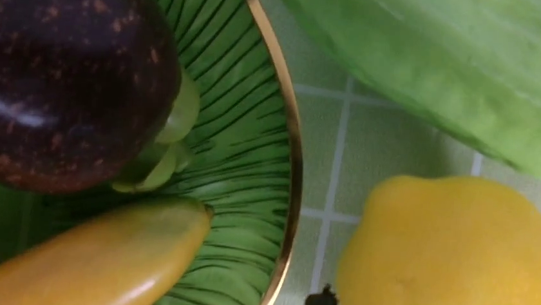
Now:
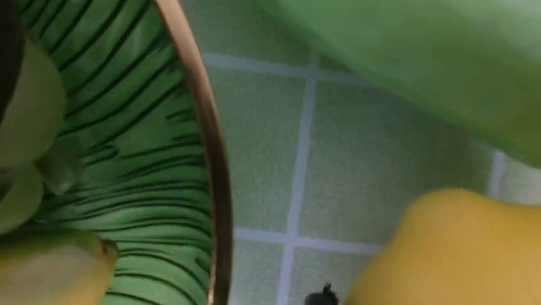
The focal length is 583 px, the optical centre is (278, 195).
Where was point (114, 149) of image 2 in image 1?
[213, 142]
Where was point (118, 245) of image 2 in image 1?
[214, 208]
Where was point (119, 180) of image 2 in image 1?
[218, 162]
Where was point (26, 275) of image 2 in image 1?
[159, 221]
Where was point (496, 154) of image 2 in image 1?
[475, 157]
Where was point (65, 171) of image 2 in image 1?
[182, 155]
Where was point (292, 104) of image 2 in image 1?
[332, 118]
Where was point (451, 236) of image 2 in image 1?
[445, 193]
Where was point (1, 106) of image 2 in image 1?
[172, 101]
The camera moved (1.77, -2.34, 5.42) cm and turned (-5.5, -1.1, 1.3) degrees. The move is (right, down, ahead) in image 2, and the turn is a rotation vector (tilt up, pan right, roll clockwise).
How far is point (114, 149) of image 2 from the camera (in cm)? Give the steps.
Same point in image 1: (213, 142)
Lens distortion: small
Corrected for the turn = (213, 142) rotated by (5.5, 1.1, -1.3) degrees = (222, 86)
Parallax in x = 222 − 114 = 108 px
Pixels from centre = 222 − 278 = -56 px
Depth = (focal length × move right − pixels from centre × move ahead) / parallax = (583 × 1.77 − (-56) × 5.42) / 108 = (1031.91 − (-303.52)) / 108 = 1335.43 / 108 = 12.4 cm
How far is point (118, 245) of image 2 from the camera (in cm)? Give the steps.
Same point in image 1: (214, 208)
Lens distortion: small
Corrected for the turn = (214, 208) rotated by (5.5, 1.1, -1.3) degrees = (225, 153)
Parallax in x = 225 − 118 = 107 px
Pixels from centre = 225 − 278 = -53 px
Depth = (focal length × move right − pixels from centre × move ahead) / parallax = (583 × 1.77 − (-53) × 5.42) / 107 = (1031.91 − (-287.26)) / 107 = 1319.17 / 107 = 12.3 cm
